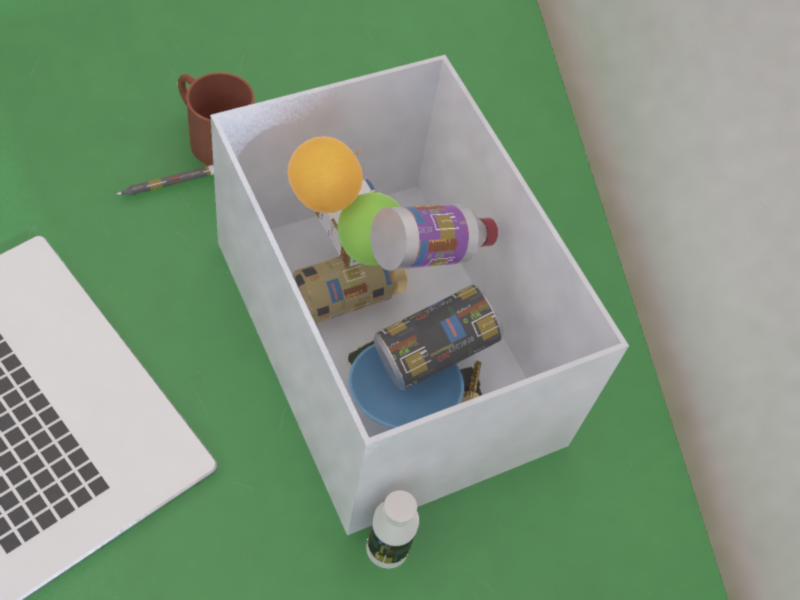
Comparing how far point (196, 163) and the bottle at (429, 236) are from the camera, the nearer is the bottle at (429, 236).
The marker at (168, 180) is at a depth of 49.0 inches.
The range from the camera to point (622, 444) is 44.8 inches.
The bolt at (473, 383) appears at a camera distance of 44.5 inches.
The depth of point (439, 483) is 41.0 inches.
Between the marker at (168, 180) and the bolt at (473, 383), the distance is 17.3 inches.
From where the picture was taken, point (465, 182) is about 45.4 inches away.
The range from the camera to point (333, 252) is 48.3 inches.
